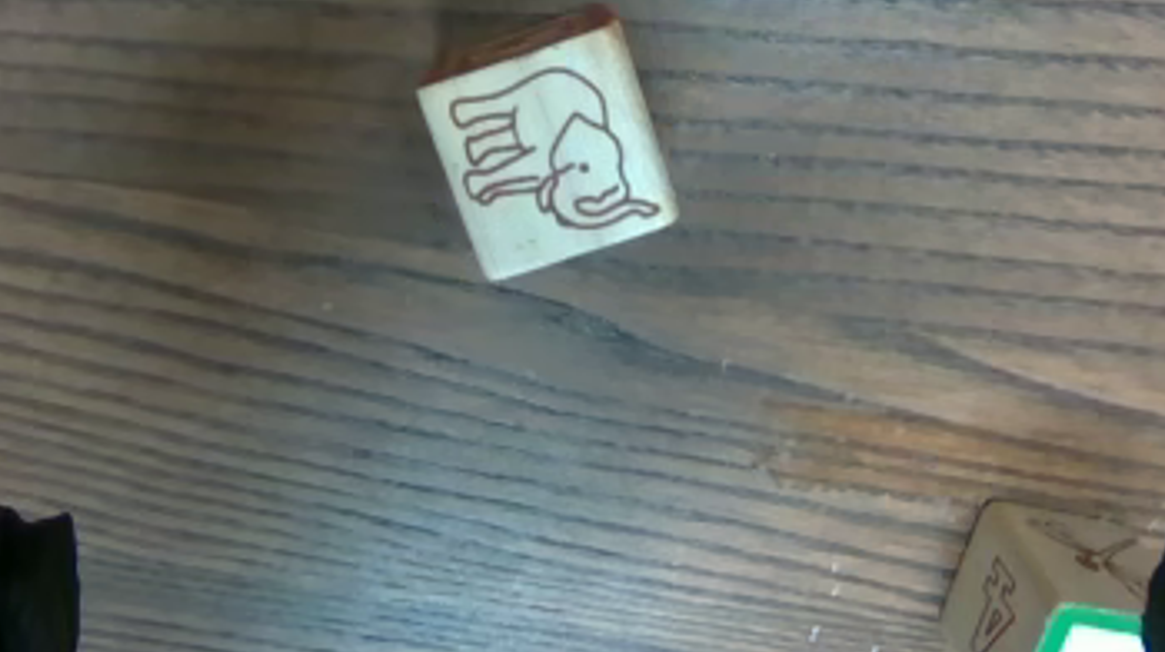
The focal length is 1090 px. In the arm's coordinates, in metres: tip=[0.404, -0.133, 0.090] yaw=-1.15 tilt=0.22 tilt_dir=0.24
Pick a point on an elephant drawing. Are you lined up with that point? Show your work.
Elephant drawing: at (540, 158)
Where the gripper would land: (544, 254)
Error right in the image: about -0.001 m
Error up in the image: about 0.023 m
Image right, in the arm's axes = (cos(yaw), sin(yaw)) = (cos(-1.15), sin(-1.15)) = (0.408, -0.913)
Image up, in the arm's axes = (-sin(yaw), cos(yaw)) = (0.913, 0.408)
Move = error right * image right + error up * image up = -0.001 * (0.408, -0.913) + 0.023 * (0.913, 0.408) = (0.021, 0.010) m
Goal = tip + move = (0.404, -0.133) + (0.021, 0.010) = (0.425, -0.123) m
Length of the move = sqrt(0.021^2 + 0.010^2) = 0.023 m
Lined up (within 0.02 m)? 0.023 >= 0.02, so no
